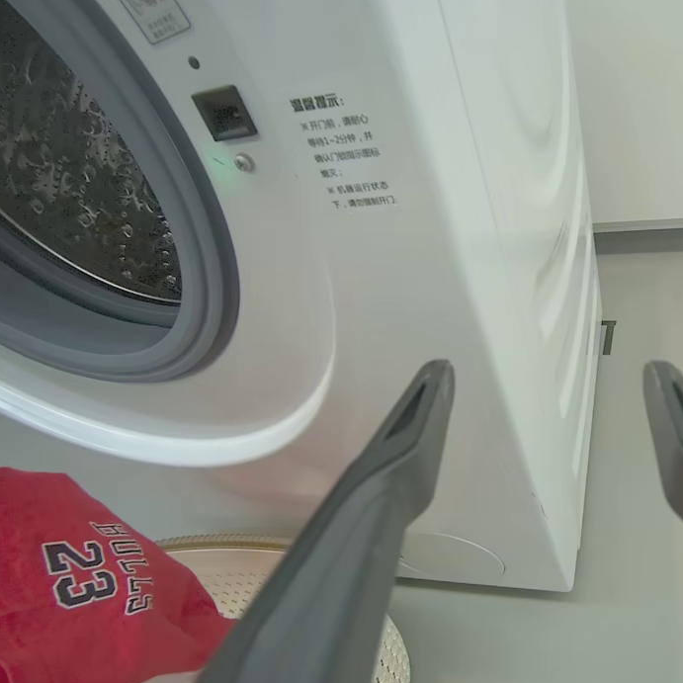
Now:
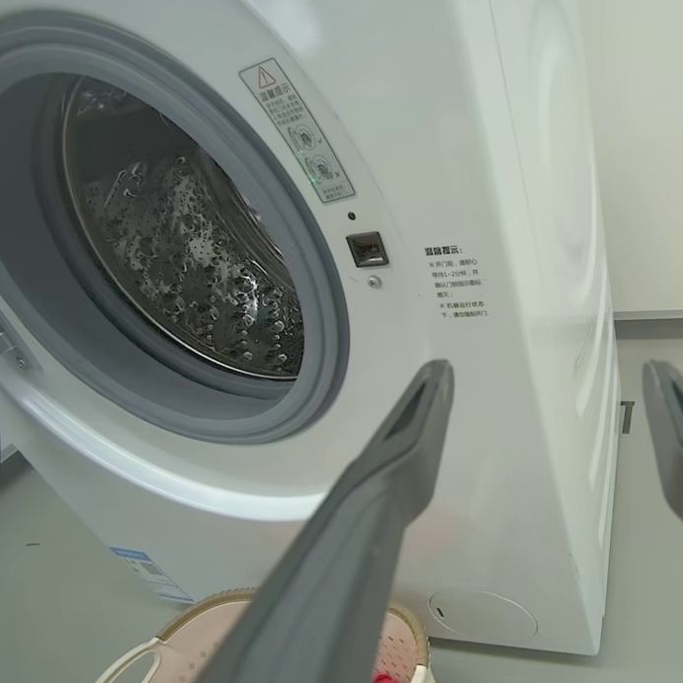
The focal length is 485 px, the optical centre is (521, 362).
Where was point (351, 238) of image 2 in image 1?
[200, 97]
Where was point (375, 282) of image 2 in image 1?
[244, 162]
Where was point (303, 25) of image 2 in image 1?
out of view
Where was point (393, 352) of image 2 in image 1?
[290, 262]
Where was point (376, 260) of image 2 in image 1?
[240, 130]
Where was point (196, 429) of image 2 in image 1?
[86, 366]
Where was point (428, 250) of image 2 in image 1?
[296, 103]
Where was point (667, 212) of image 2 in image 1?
[654, 99]
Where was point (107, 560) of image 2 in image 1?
hidden
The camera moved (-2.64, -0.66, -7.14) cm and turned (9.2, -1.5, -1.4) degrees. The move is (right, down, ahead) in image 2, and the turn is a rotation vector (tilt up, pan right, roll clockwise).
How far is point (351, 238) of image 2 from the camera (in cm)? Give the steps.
Match in image 1: (200, 97)
Lens distortion: small
Without the rotation = (200, 97) rotated by (-9.2, 1.5, 1.4) degrees = (244, 187)
Disparity in x = 244 - 351 = -107 px
Pixels from centre = 244 - 521 = -277 px
Depth = (focal length × move right - pixels from centre × move ahead) / disparity = (485 × (-2.64) - (-277) × (-7.14)) / (-107) = (-1280.4 - 1977.78) / (-107) = -3258.18 / (-107) = 30.5 cm
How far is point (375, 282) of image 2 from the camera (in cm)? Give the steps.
Match in image 1: (244, 162)
Lens distortion: small
Without the rotation = (244, 162) rotated by (-9.2, 1.5, 1.4) degrees = (278, 244)
Disparity in x = 278 - 375 = -97 px
Pixels from centre = 278 - 521 = -243 px
Depth = (focal length × move right - pixels from centre × move ahead) / disparity = (485 × (-2.64) - (-243) × (-7.14)) / (-97) = (-1280.4 - 1735.02) / (-97) = -3015.42 / (-97) = 31.1 cm
